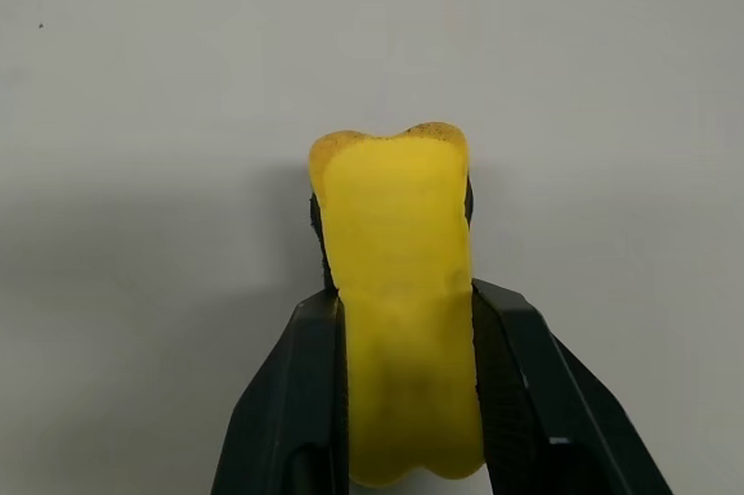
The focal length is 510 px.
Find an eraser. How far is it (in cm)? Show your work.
Pixel: (400, 271)
Edges: (386, 136), (417, 466)
Apparent size = sqrt((417 - 386)^2 + (466 - 136)^2) = 331 px
True size ≈ 6.3 cm
Depth = focal length * true size / apparent size = 510 * 6.3 / 331 = 9.7 cm
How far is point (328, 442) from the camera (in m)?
0.061
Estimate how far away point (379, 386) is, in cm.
8.9
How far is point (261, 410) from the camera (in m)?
0.066
